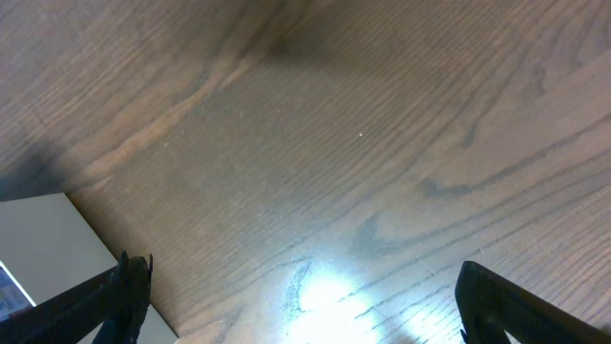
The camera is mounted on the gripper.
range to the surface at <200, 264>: 0.306 metres
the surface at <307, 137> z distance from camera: 0.290 metres
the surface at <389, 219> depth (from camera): 0.287 metres
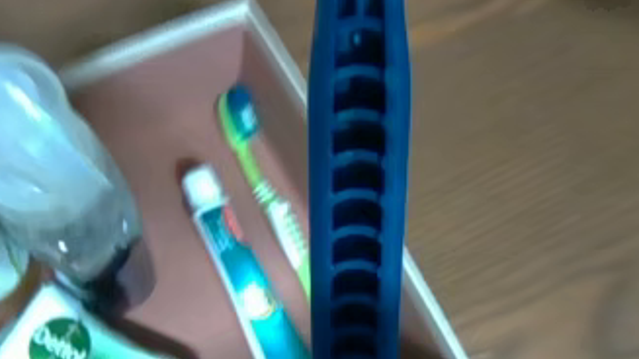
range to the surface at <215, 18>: 0.287 metres
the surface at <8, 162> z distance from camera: 0.192 metres
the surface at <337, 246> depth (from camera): 0.070 metres
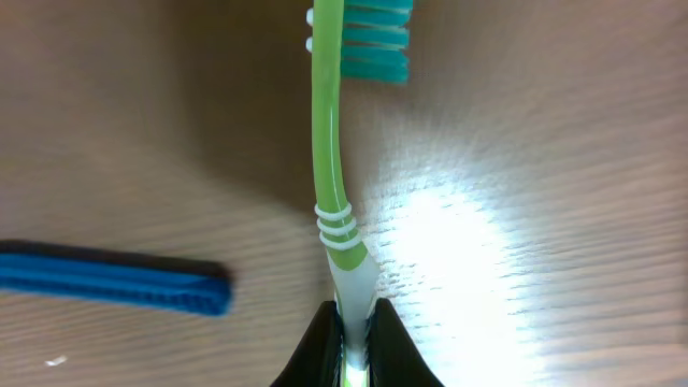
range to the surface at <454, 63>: 0.098 metres
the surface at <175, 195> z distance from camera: 0.118 metres
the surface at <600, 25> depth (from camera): 0.093 metres
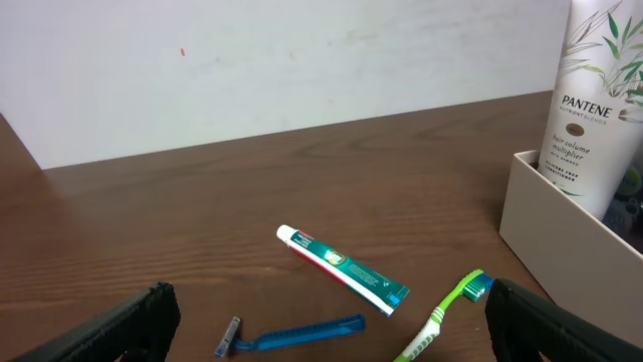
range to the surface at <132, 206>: 0.474 metres
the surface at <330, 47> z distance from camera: 0.542 metres
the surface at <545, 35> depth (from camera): 0.545 metres
